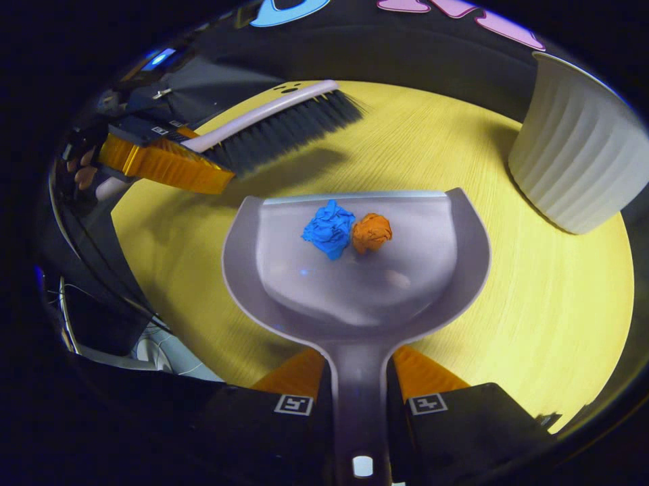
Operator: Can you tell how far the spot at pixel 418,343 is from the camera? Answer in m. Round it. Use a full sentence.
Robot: In this image, the depth of the spot at pixel 418,343 is roughly 0.13 metres.
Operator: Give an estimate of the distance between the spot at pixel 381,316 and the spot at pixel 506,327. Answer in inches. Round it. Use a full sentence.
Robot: Measured in 3D, the distance from the spot at pixel 381,316 to the spot at pixel 506,327 is 4 inches.
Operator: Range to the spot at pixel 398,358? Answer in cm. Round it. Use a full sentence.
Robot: Along the camera's viewing axis, the spot at pixel 398,358 is 10 centimetres out.
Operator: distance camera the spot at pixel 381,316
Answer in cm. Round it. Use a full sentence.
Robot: The spot at pixel 381,316 sits 14 centimetres from the camera.
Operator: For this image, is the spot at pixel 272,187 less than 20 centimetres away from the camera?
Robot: Nope.
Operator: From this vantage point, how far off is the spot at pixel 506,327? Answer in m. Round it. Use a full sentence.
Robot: From the lens, the spot at pixel 506,327 is about 0.11 metres away.
